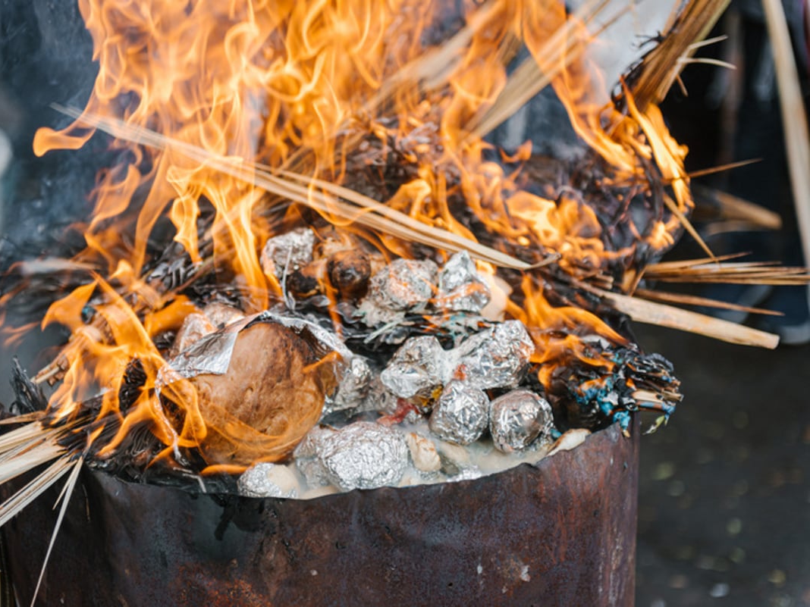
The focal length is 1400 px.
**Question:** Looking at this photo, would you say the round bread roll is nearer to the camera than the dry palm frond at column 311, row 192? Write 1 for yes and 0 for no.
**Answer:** 1

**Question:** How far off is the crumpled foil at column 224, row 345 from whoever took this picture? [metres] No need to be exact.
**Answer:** 1.11 m.

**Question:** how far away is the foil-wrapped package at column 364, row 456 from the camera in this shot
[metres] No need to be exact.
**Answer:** 1.10 m.

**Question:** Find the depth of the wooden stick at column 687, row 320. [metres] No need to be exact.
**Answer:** 1.23 m.

